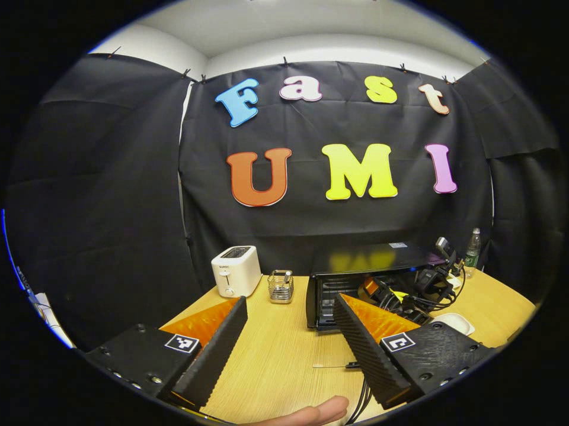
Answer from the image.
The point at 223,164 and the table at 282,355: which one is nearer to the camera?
The table at 282,355
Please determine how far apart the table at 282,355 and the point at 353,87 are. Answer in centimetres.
About 124.4 centimeters
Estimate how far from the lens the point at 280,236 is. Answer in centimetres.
About 81.6 centimeters
